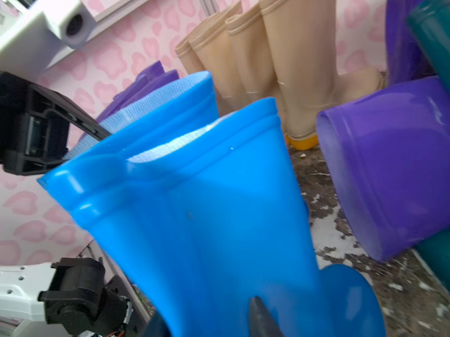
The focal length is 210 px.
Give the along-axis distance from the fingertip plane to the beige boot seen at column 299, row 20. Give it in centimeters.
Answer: 31.8 cm
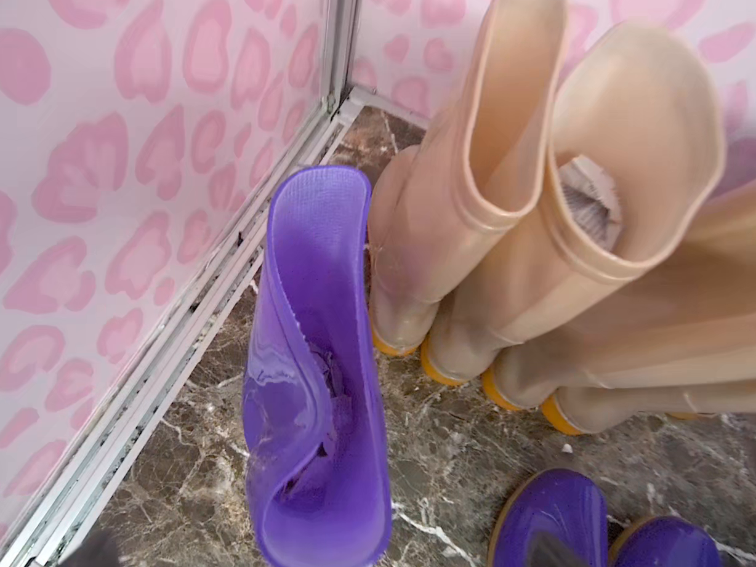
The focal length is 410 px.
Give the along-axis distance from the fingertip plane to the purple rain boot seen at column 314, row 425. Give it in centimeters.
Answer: 5.5 cm
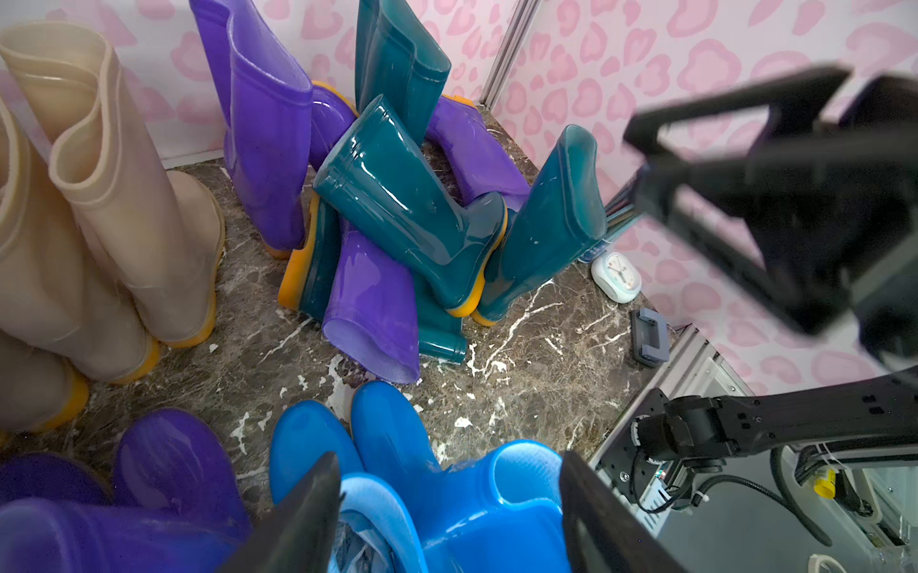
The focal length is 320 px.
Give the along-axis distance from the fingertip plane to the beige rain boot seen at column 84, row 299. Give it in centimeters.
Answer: 16.0 cm
